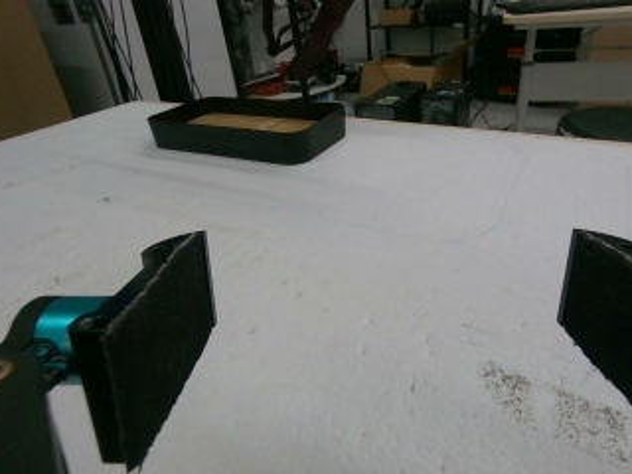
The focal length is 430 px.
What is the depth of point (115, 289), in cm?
24.3
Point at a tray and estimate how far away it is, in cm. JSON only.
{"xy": [249, 135], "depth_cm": 38.6}
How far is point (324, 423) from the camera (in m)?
0.161
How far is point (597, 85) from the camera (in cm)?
163.4
